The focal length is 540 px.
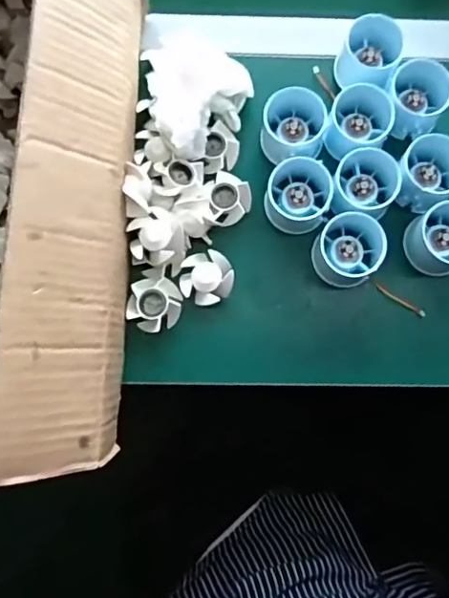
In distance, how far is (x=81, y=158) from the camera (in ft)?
1.271

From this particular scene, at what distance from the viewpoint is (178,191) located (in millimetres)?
441

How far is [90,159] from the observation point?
39.3 centimetres

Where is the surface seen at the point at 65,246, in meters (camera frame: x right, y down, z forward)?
(-0.107, -0.037, 0.376)

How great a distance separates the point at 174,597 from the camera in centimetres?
57.2

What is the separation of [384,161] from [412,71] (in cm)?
10.3

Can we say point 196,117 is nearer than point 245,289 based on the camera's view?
Yes

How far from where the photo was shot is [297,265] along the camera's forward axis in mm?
462

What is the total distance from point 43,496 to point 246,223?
1.721ft

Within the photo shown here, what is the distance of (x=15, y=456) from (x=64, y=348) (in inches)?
2.71

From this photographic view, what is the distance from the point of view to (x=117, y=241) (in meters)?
0.419

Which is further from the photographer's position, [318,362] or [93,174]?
[318,362]

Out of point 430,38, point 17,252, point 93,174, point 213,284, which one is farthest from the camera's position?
point 430,38

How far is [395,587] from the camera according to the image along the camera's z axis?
0.545 m

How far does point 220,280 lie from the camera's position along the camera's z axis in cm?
44.7

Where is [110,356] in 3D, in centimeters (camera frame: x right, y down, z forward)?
(-8.2, 4.0, 40.8)

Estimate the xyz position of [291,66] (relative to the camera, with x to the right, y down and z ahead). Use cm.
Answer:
(6.2, -21.7, 47.5)

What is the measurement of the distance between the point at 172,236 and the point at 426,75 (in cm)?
26.0

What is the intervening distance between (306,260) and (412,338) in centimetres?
11.2

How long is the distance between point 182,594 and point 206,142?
43.4 cm

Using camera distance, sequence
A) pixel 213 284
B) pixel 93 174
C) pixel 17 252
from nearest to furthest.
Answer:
1. pixel 17 252
2. pixel 93 174
3. pixel 213 284

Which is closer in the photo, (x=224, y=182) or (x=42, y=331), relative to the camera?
(x=42, y=331)

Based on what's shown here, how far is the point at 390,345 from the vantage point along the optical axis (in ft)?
1.497
